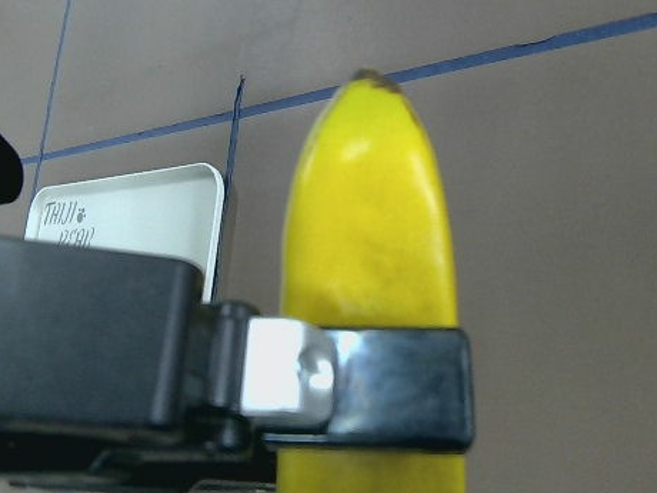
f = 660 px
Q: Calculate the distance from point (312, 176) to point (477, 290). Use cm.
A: approx 31.7 centimeters
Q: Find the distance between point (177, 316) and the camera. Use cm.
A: It's 9.6 centimeters away.
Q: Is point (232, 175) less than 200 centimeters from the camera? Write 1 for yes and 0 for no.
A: 1
